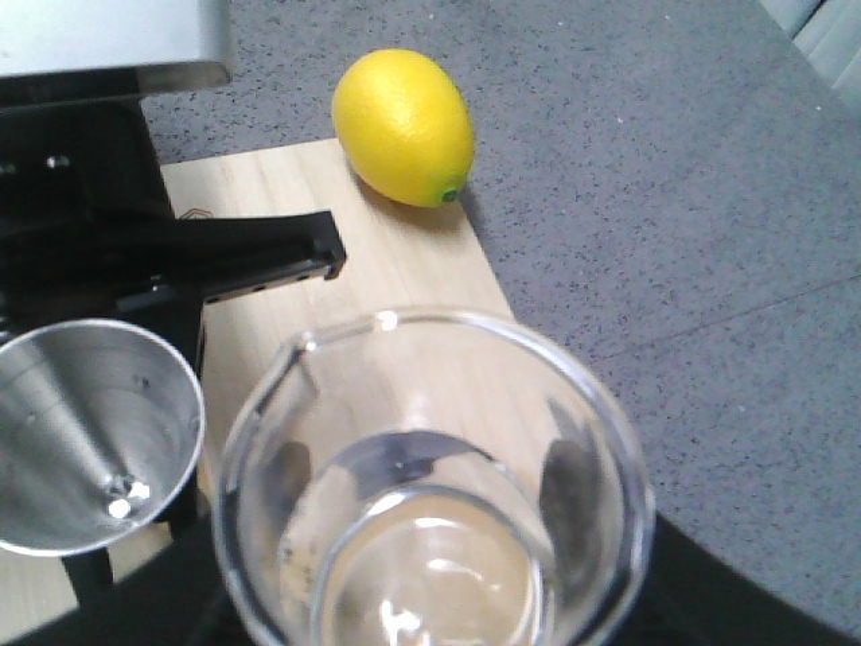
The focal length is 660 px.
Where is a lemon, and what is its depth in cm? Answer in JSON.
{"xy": [398, 111], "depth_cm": 30.7}
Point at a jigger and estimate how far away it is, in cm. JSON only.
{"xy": [100, 397], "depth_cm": 15.2}
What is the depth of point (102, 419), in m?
0.15
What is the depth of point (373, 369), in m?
0.09
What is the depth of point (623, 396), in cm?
34.9
